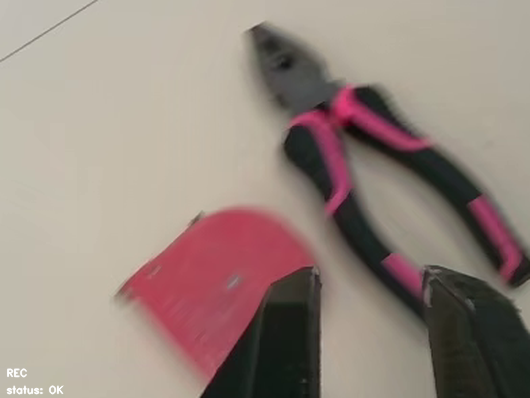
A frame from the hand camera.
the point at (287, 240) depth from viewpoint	18.5 centimeters.
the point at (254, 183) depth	21.5 centimeters.
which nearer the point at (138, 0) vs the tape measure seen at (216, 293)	The tape measure seen at (216, 293).
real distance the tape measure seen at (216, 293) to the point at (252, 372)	11.7 centimeters.
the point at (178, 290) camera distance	18.9 centimeters.
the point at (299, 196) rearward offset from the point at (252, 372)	13.8 centimeters.
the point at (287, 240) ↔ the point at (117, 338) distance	7.4 centimeters.
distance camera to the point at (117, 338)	20.0 centimeters.
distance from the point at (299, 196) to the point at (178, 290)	5.7 centimeters.
